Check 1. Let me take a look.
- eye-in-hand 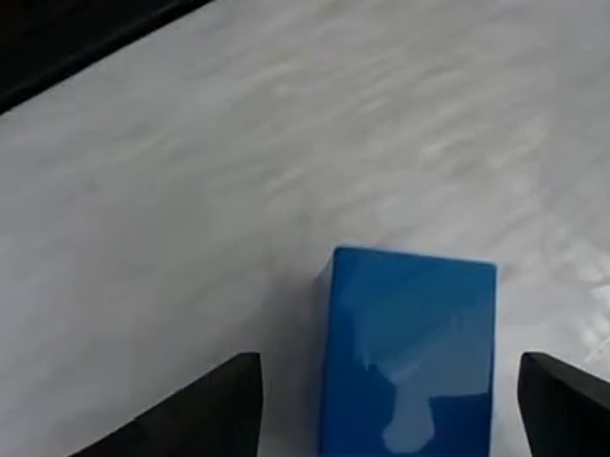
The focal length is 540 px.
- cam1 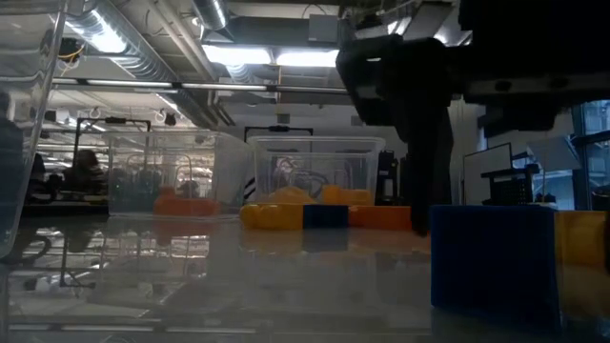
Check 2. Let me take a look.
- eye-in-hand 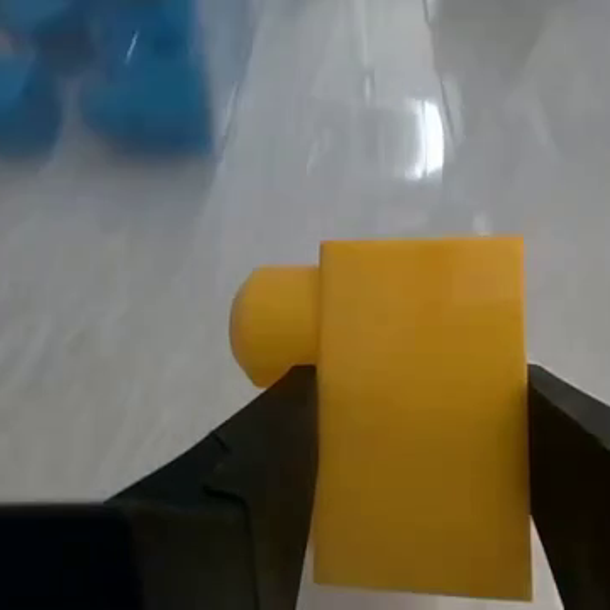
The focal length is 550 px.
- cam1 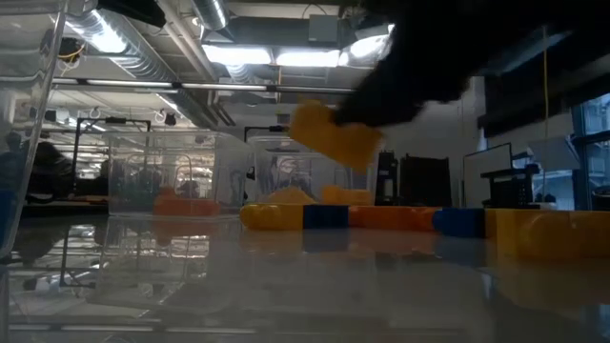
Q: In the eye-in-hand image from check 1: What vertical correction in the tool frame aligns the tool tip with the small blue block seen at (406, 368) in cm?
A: Up: 0.9 centimeters.
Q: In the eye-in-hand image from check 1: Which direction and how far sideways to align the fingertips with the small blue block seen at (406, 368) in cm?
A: Right: 0.2 centimeters.
